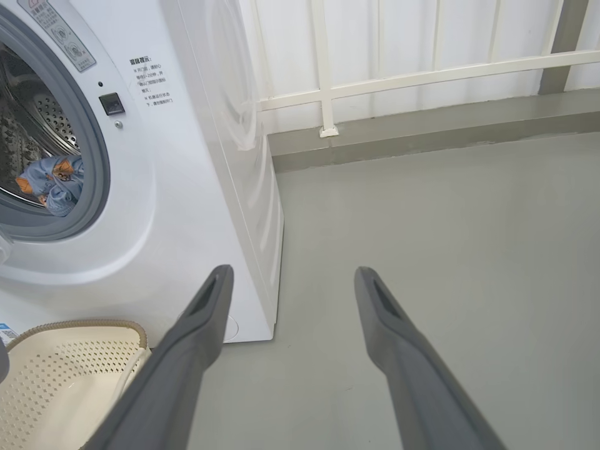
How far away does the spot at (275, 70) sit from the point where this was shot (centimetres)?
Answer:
Approximately 105.6 centimetres.
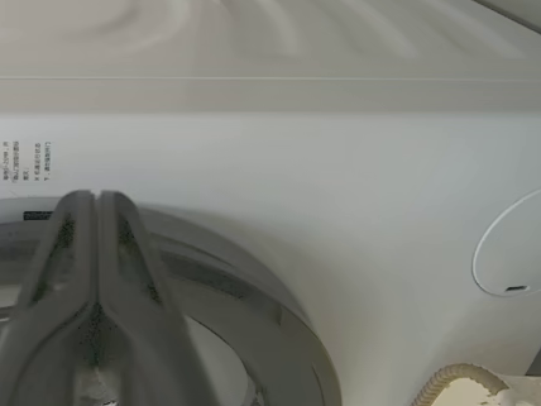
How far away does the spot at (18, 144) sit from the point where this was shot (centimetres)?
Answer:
Approximately 34.1 centimetres.
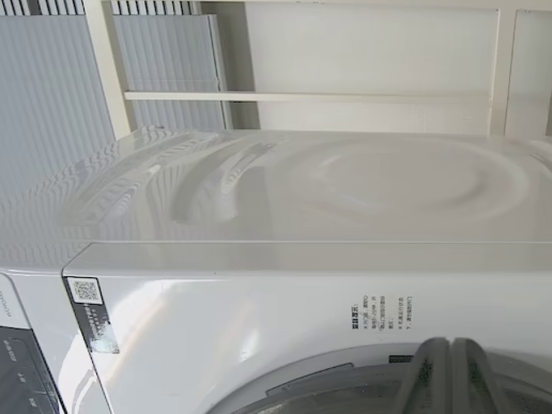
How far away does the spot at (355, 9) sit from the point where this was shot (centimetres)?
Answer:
Approximately 111.4 centimetres.
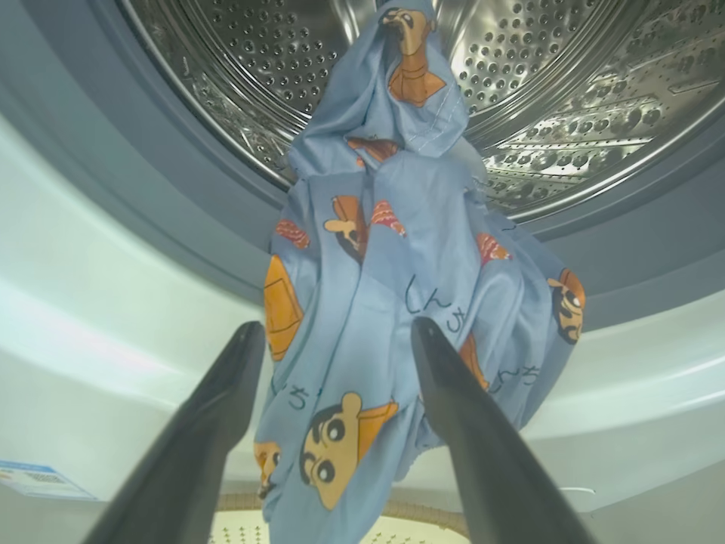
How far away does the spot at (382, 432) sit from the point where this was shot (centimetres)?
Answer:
Approximately 14.5 centimetres.
